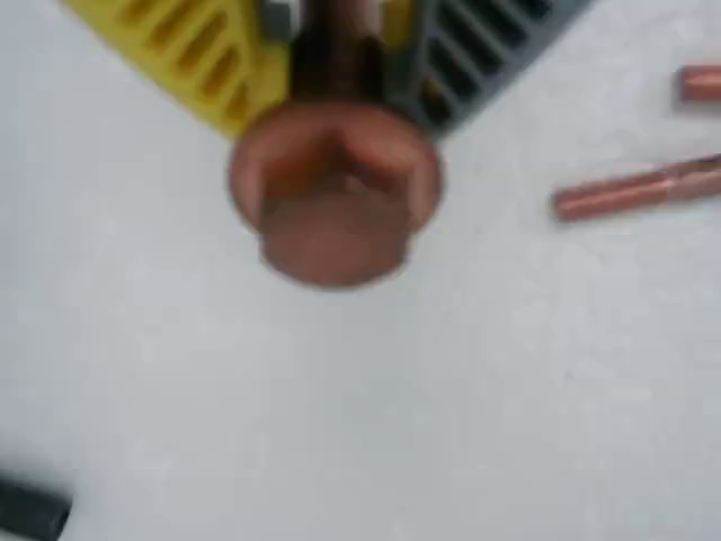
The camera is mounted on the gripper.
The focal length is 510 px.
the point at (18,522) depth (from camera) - 22.3 cm
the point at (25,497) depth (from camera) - 23.0 cm
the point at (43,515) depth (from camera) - 22.5 cm
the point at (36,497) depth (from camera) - 23.0 cm
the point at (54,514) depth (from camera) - 22.6 cm
